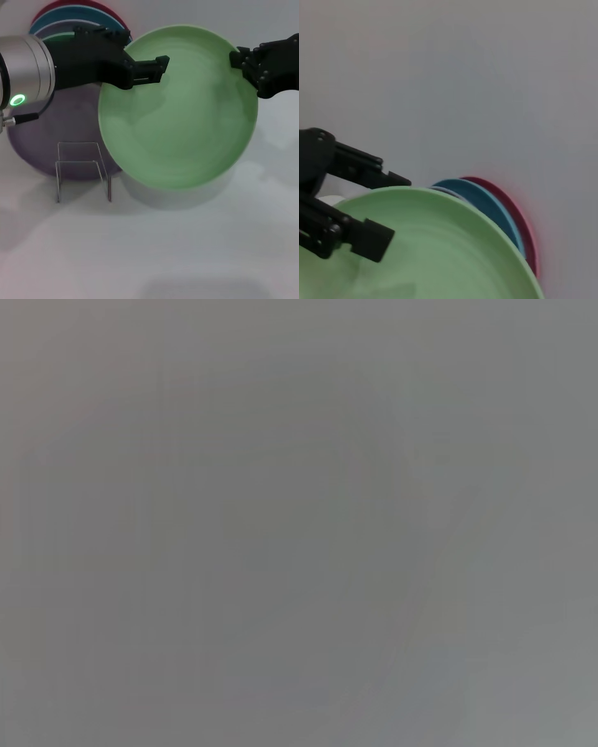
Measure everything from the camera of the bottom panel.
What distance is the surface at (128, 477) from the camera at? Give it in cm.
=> 44.4
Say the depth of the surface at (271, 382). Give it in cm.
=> 48.3
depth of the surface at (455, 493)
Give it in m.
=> 0.603
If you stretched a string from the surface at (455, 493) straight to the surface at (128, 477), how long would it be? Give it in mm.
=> 233
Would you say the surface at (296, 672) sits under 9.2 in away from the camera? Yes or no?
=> No.
